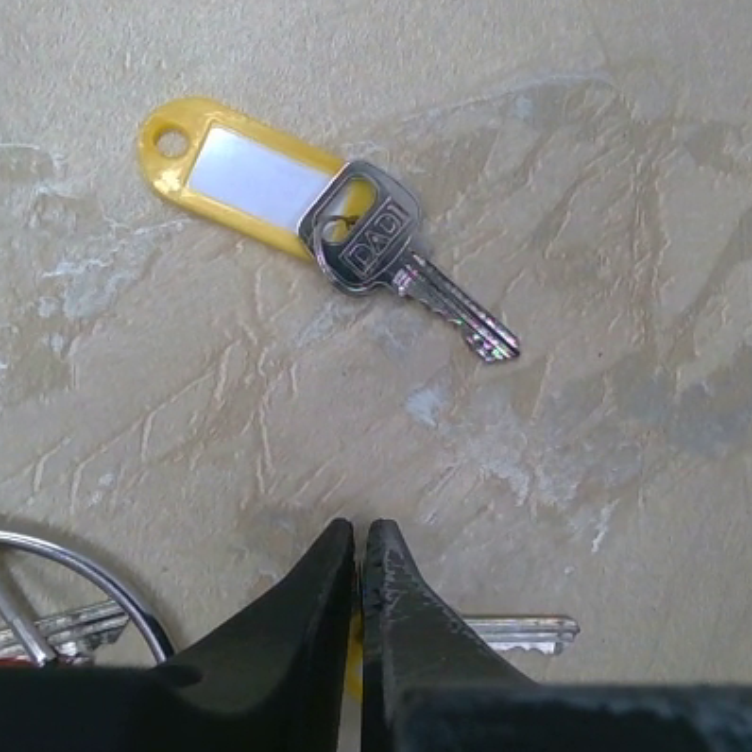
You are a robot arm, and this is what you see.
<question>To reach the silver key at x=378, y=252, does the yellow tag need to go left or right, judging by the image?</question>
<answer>right</answer>
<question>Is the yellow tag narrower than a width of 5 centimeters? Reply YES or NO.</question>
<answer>YES</answer>
